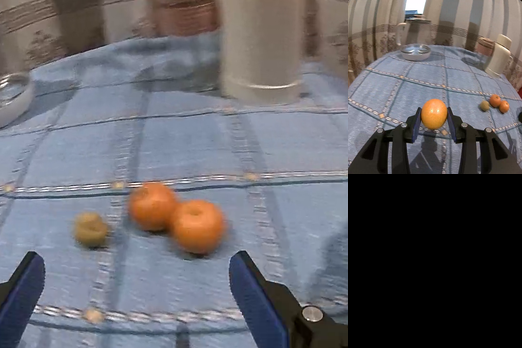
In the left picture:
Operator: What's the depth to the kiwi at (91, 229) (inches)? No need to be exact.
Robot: Roughly 9 in
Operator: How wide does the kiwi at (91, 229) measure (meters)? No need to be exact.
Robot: Roughly 0.03 m
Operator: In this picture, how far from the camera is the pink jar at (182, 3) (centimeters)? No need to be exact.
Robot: Roughly 32 cm
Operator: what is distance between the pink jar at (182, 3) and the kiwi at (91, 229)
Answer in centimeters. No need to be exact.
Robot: Roughly 30 cm
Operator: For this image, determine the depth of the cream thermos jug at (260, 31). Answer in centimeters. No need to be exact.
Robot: Roughly 30 cm
